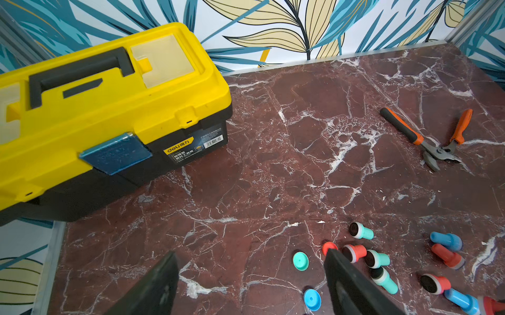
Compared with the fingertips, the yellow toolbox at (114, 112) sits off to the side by 7 in left.
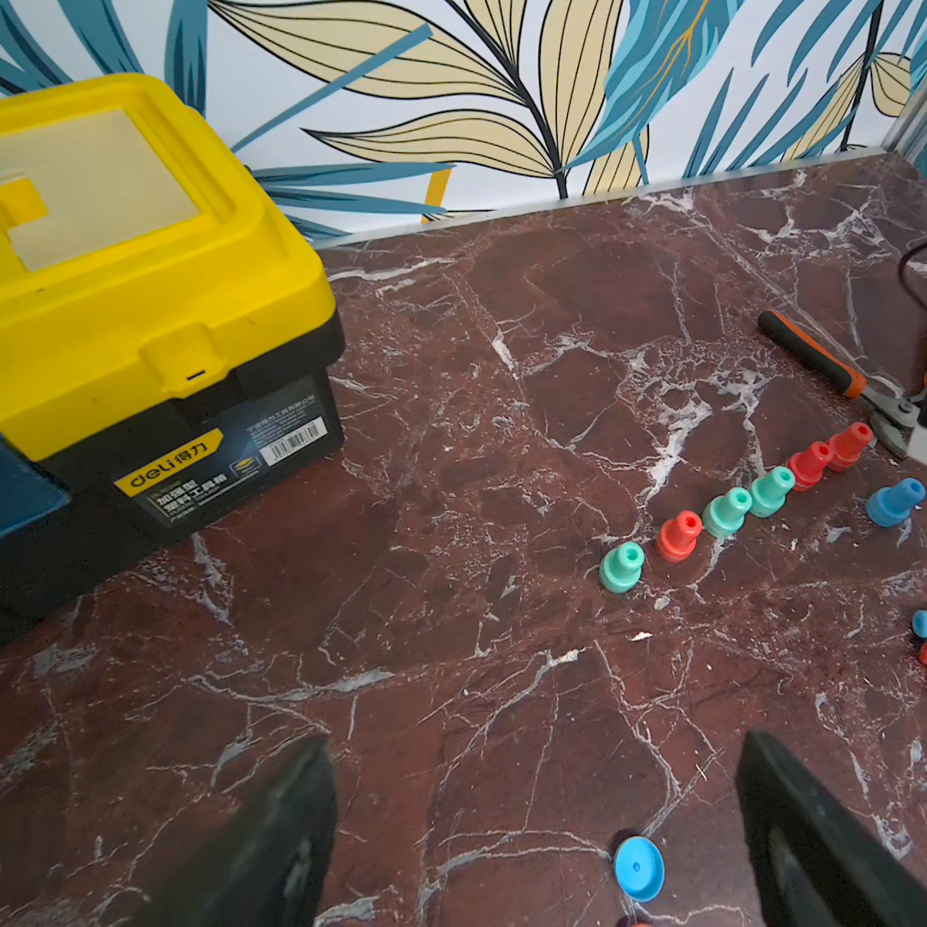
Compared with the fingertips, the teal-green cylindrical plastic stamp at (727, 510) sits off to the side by 5 in right.
